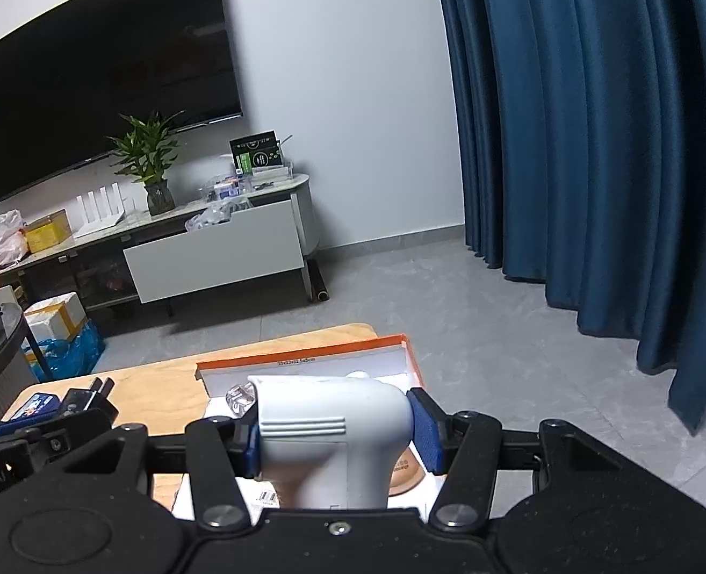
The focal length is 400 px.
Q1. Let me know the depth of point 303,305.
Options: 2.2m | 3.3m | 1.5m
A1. 1.5m

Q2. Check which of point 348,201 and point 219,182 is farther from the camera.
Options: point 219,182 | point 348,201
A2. point 348,201

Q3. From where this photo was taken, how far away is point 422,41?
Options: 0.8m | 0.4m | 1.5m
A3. 1.5m

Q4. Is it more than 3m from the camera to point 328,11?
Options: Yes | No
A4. No

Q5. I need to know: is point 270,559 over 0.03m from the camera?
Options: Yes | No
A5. Yes

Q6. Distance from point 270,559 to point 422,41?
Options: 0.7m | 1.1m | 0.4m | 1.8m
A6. 1.8m

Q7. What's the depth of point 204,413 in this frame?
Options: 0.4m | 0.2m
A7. 0.4m

